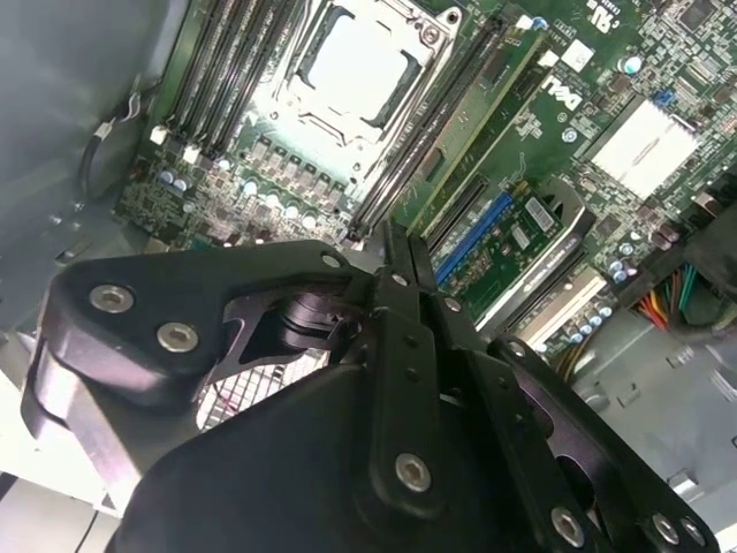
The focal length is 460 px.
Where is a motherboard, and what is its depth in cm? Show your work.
Location: (548, 137)
Edges: (130, 176), (719, 176)
Span in pixels = 719 - 130 = 589 px
Physical span ≈ 35.9 cm
Depth = focal length · physical span / span in pixels = 460 · 35.9 / 589 = 28.0 cm
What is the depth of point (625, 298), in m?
0.295
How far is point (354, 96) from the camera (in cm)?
24.9
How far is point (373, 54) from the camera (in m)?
0.238
